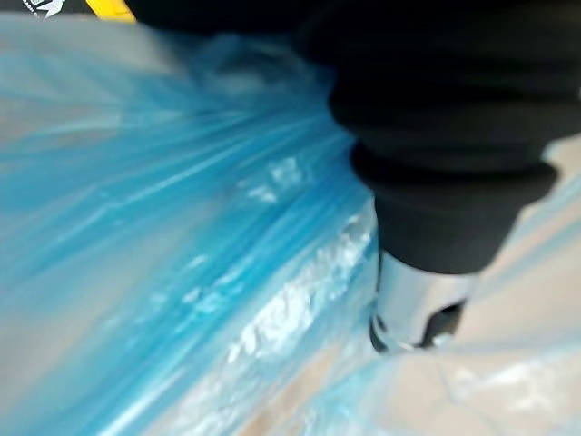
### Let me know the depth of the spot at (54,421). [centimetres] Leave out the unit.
19.7

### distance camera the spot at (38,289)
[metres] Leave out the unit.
0.214

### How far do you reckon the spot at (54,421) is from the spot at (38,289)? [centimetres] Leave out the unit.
9.8

